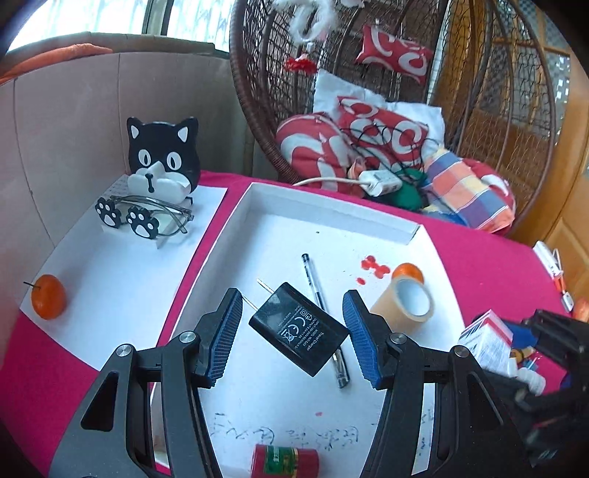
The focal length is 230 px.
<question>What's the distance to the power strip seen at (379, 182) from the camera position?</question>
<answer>40.6 centimeters or so.</answer>
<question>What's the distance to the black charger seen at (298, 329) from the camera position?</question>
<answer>10.0 centimeters or so.</answer>
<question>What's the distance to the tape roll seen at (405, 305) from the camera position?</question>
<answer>17.9 centimeters or so.</answer>
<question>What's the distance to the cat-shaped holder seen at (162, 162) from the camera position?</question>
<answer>25.1 centimeters or so.</answer>
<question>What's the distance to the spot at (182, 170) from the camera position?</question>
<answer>25.9 centimeters or so.</answer>
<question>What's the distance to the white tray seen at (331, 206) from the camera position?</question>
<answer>29.7 centimeters or so.</answer>
